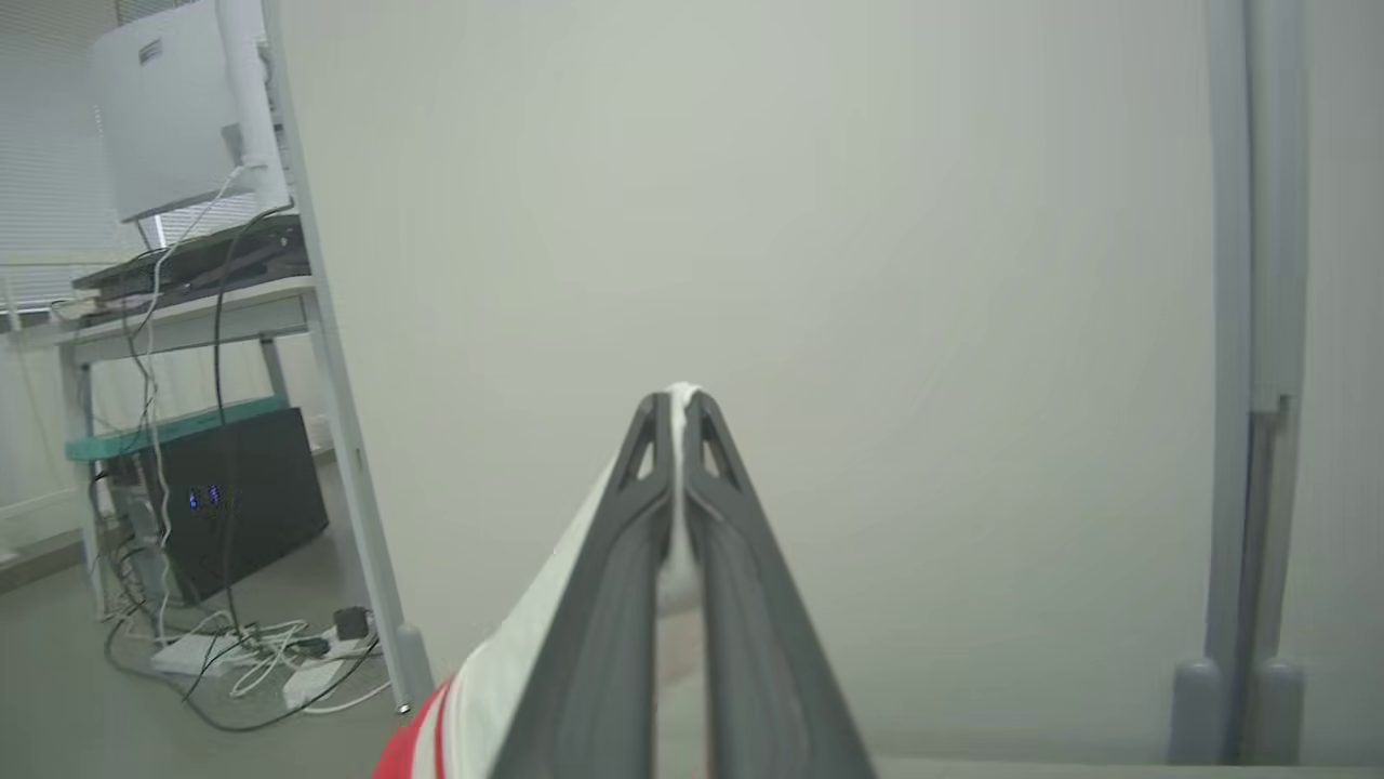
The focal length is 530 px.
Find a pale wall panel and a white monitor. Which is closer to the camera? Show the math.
Pale wall panel: pixel (811, 272), depth ~ 52.5 cm
White monitor: pixel (162, 109), depth ~ 79.5 cm
Depths: 52.5 < 79.5
Closer: pale wall panel
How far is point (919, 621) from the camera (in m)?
0.564
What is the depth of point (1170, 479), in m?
0.483
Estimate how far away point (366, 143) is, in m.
0.608
